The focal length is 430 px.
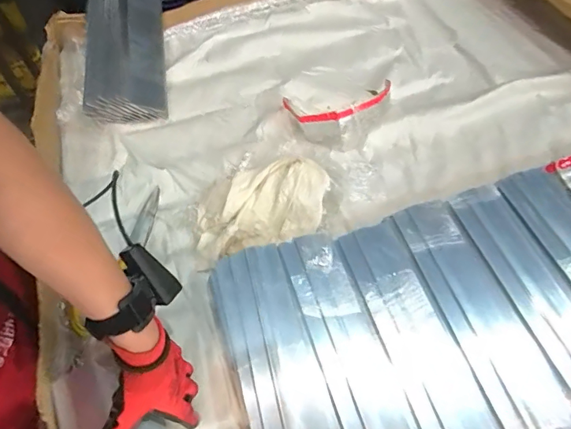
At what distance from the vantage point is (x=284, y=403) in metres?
0.478

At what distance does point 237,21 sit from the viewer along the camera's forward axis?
0.853m

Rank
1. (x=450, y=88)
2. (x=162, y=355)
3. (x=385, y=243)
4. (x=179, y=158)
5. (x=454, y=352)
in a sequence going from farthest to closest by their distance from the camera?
1. (x=450, y=88)
2. (x=179, y=158)
3. (x=385, y=243)
4. (x=454, y=352)
5. (x=162, y=355)

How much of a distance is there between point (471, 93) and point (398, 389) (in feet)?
1.703

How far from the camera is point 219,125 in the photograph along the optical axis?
747 millimetres

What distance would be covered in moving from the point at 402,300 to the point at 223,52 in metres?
0.578

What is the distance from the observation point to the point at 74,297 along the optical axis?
372mm

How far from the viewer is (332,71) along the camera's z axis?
829mm

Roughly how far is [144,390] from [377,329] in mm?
268

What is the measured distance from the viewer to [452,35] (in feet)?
2.766

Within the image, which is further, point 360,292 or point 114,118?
point 114,118

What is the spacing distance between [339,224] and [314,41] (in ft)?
1.356

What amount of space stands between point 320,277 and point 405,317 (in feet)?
0.356

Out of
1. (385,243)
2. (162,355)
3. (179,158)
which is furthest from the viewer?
(179,158)

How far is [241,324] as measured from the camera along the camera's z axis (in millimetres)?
513

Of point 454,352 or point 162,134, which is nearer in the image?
point 454,352

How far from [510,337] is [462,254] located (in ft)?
0.354

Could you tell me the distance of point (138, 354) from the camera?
1.298 ft

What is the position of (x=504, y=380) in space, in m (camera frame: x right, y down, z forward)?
(0.238, 0.180, 0.490)

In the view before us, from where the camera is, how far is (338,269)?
1.792 ft

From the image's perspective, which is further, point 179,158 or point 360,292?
point 179,158

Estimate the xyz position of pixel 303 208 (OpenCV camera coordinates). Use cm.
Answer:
(2.4, -0.8, 60.4)

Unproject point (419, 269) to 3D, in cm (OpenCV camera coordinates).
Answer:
(16.6, 6.8, 55.3)
